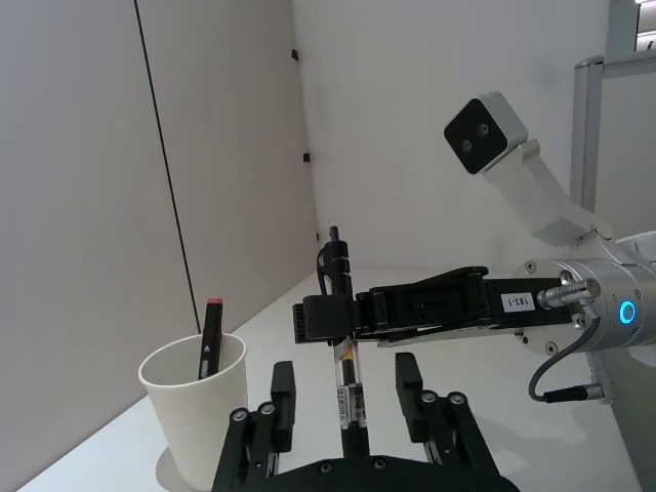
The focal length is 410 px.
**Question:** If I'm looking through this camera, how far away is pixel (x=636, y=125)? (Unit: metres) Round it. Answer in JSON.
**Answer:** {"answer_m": 0.62}

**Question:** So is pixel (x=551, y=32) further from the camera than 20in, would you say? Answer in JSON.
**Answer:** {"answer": true}

